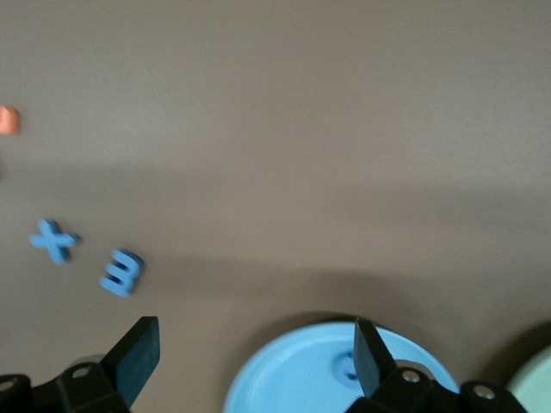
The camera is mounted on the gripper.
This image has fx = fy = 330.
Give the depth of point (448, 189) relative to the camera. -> 0.262 metres.
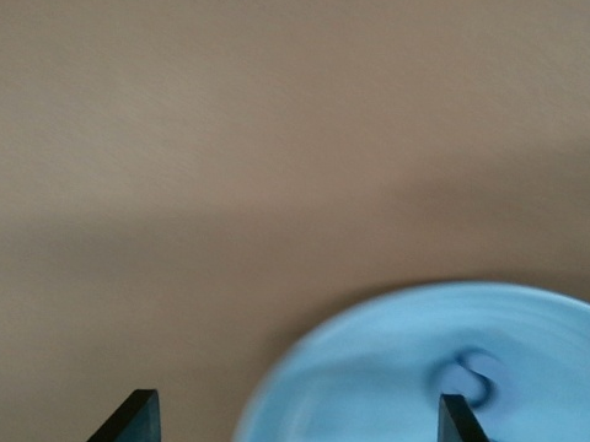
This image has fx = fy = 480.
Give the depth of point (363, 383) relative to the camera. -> 0.197 metres.
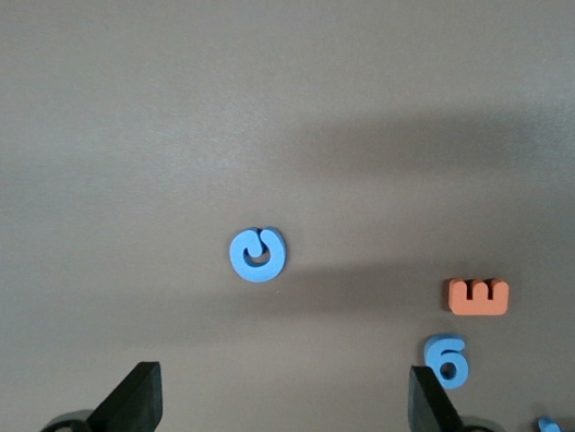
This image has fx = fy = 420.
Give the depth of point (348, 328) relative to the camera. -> 0.254 metres.
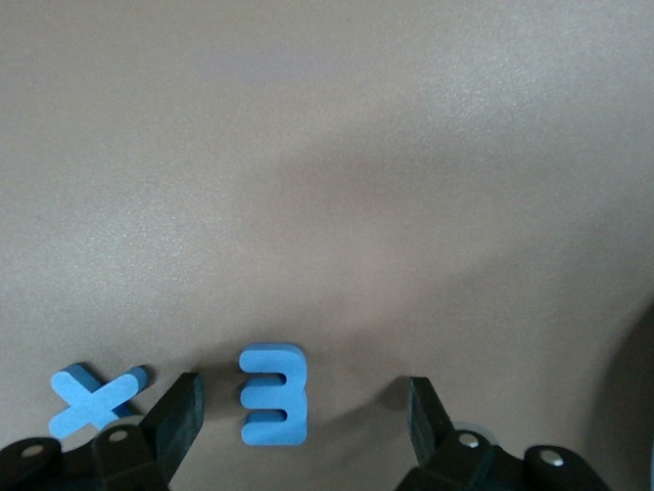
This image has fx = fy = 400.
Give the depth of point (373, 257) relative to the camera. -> 0.146 metres.
